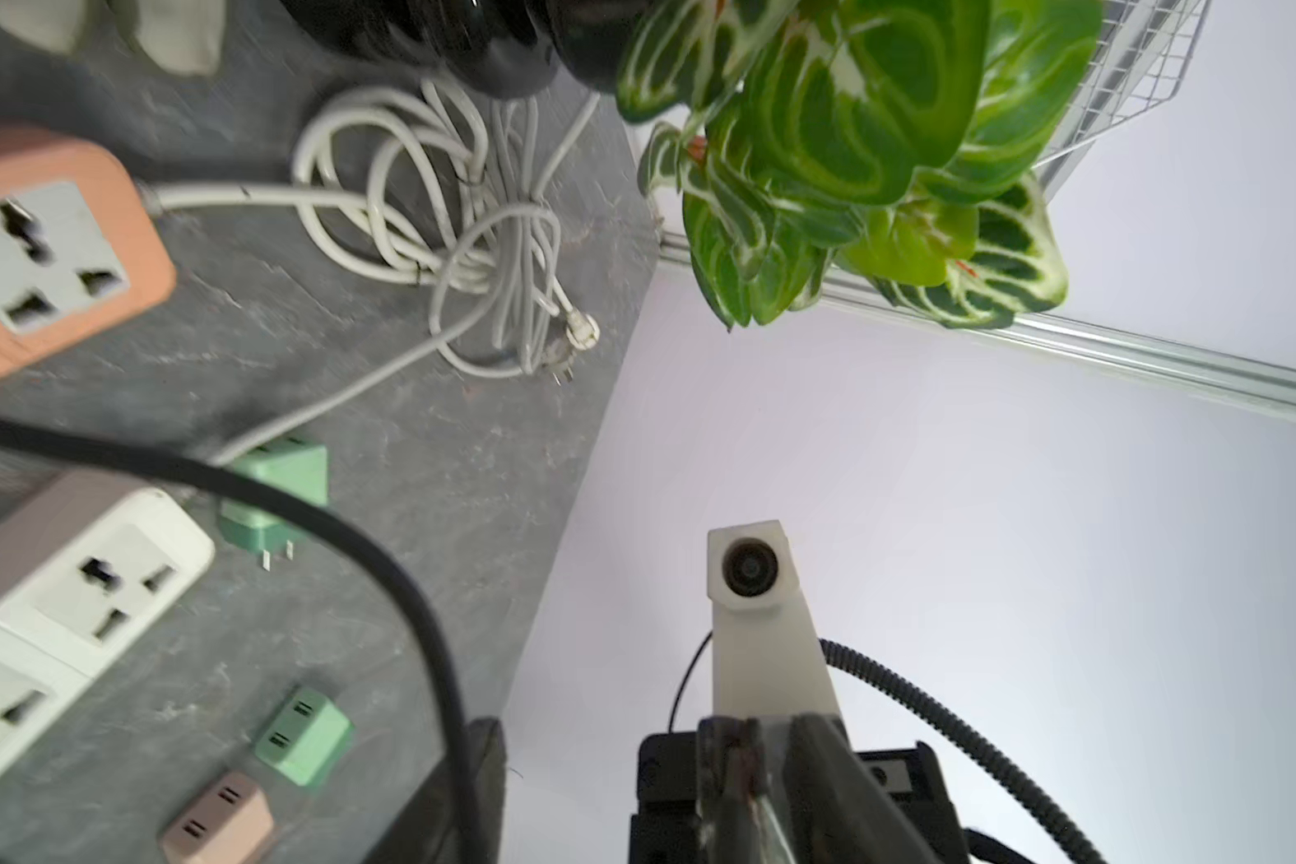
> Determine whether the plug at column 302, row 744 is narrower than 2.4 cm.
nope
